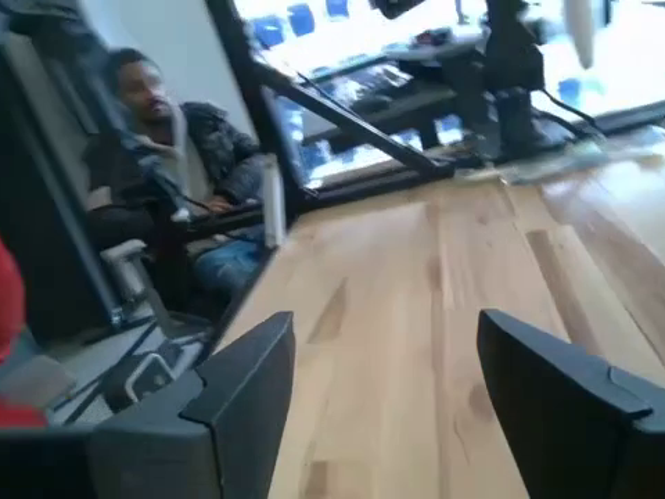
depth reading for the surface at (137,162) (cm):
75.4
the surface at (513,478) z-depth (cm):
23.2
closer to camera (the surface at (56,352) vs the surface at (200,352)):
surface at (200,352)
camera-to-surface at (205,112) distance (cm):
128.1
